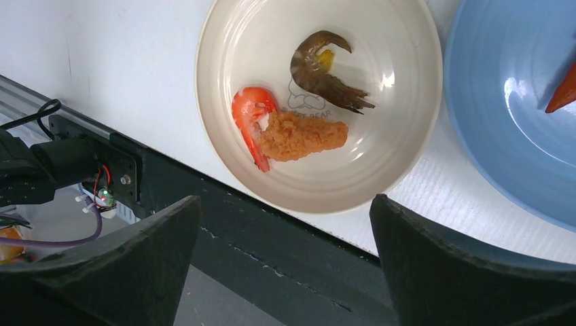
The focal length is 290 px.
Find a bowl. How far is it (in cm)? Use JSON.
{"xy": [255, 32], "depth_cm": 24.5}
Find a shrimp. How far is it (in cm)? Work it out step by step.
Location: (310, 64)
Edge pixels: (311, 35), (339, 107)
Size in the image = √((339 - 311)² + (107 - 35)²) = 77 px
True size ≈ 5.8 cm
Depth = focal length · true size / size in the image = 290 · 5.8 / 77 = 21.8 cm
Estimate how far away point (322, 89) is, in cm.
22.6
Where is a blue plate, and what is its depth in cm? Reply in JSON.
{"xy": [511, 50], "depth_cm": 17.3}
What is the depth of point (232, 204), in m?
0.325
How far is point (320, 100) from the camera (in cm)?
23.6
